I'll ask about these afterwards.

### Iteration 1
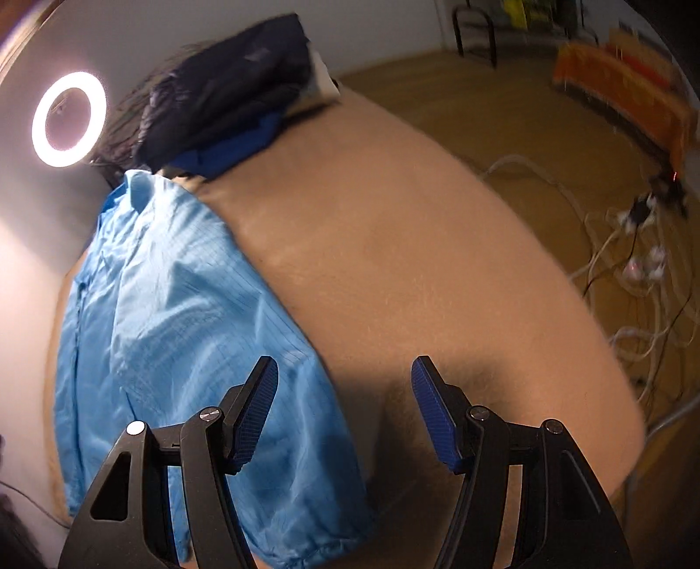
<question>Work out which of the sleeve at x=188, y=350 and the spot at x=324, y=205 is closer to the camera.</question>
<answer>The sleeve at x=188, y=350.</answer>

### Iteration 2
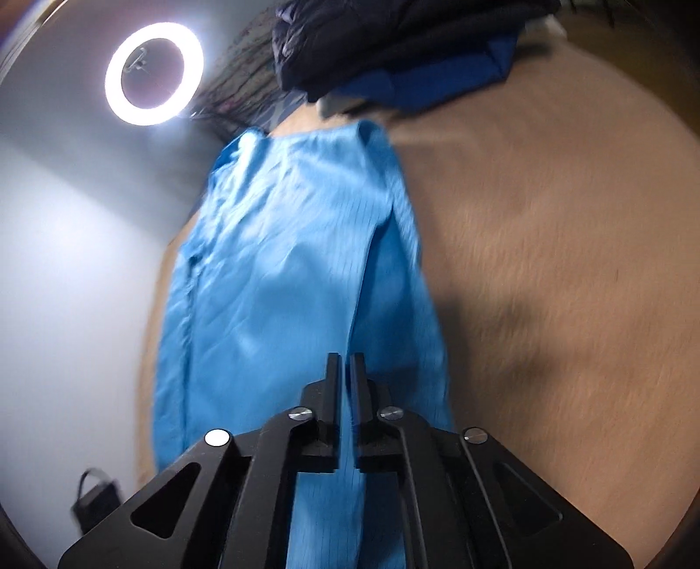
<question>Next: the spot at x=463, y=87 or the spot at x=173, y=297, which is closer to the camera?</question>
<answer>The spot at x=463, y=87.</answer>

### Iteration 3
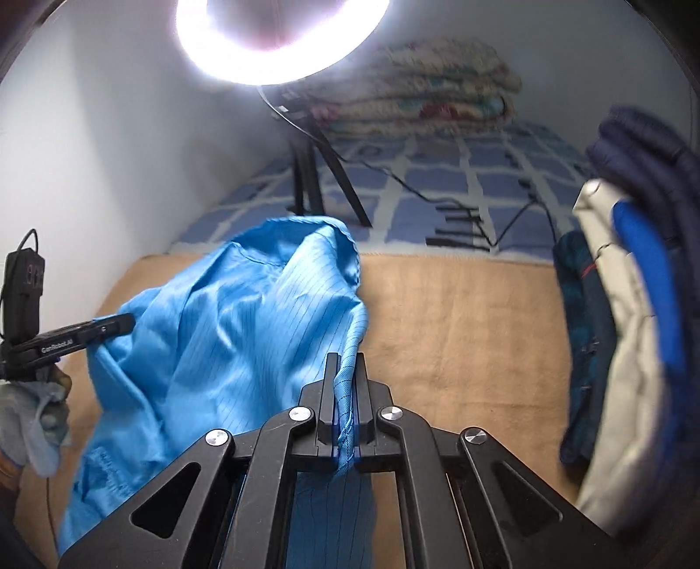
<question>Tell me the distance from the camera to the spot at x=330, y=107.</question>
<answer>Roughly 75 centimeters.</answer>
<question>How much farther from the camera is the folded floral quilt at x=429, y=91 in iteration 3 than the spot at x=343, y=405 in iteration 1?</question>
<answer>51 centimeters.</answer>

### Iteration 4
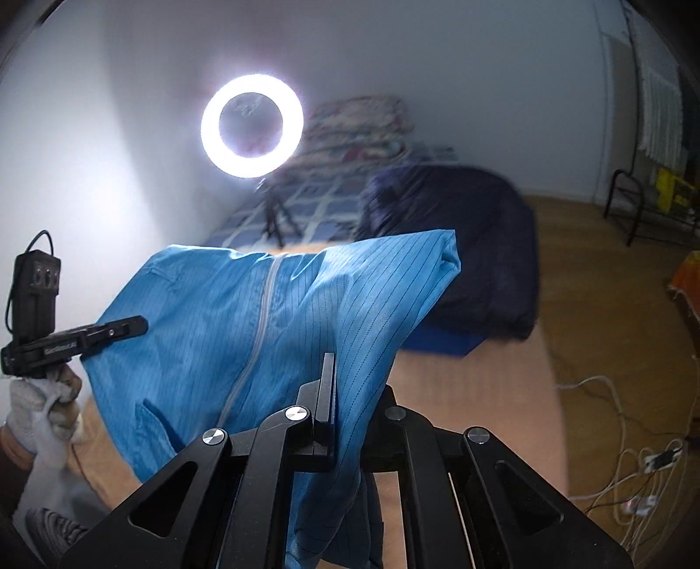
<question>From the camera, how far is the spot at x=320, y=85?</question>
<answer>Roughly 130 centimeters.</answer>
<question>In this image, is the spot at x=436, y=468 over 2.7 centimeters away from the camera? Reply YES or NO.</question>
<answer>YES.</answer>
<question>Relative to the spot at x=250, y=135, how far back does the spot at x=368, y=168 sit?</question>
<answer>Roughly 56 centimeters.</answer>

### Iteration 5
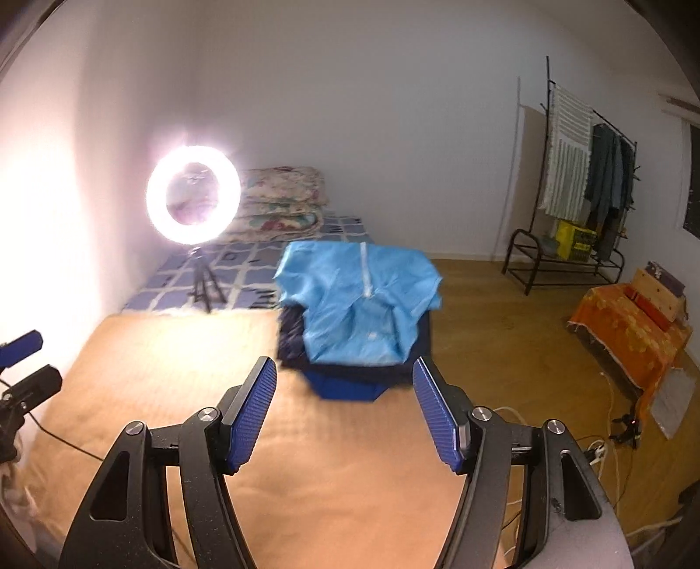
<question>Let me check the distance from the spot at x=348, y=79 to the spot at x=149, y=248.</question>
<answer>Roughly 153 centimeters.</answer>
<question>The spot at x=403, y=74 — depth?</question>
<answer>Roughly 134 centimeters.</answer>
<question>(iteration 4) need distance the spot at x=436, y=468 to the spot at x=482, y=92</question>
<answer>Roughly 190 centimeters.</answer>
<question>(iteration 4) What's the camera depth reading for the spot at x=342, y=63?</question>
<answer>Roughly 119 centimeters.</answer>
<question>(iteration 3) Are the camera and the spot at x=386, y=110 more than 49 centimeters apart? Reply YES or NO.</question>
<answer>YES.</answer>
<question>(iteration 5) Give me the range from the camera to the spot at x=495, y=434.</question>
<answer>Roughly 7 centimeters.</answer>
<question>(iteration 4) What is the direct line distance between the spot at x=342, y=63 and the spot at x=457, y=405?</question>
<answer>Roughly 176 centimeters.</answer>
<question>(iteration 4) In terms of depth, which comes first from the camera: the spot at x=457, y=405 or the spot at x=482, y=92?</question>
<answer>The spot at x=457, y=405.</answer>
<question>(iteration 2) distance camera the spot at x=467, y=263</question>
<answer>Roughly 15 centimeters.</answer>
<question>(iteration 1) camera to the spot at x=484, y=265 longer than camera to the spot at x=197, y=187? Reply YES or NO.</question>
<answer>NO.</answer>
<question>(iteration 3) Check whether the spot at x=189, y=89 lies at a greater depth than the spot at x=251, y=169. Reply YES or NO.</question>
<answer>NO.</answer>
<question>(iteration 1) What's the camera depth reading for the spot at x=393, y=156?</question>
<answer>Roughly 23 centimeters.</answer>
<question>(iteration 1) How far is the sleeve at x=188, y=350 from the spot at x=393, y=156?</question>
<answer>Roughly 25 centimeters.</answer>
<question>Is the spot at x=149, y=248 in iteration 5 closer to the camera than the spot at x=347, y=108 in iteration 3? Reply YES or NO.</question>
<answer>NO.</answer>
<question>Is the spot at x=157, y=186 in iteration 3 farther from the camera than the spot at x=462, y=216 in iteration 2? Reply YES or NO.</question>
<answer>YES.</answer>
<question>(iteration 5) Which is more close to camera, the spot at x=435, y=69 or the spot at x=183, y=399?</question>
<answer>The spot at x=183, y=399.</answer>
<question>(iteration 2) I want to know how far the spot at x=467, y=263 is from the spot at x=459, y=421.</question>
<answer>Roughly 9 centimeters.</answer>
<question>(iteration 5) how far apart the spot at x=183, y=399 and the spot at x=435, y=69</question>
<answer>Roughly 222 centimeters.</answer>
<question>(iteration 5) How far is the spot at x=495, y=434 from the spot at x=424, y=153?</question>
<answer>Roughly 195 centimeters.</answer>
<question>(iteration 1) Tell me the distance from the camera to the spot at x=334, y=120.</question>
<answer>Roughly 30 centimeters.</answer>
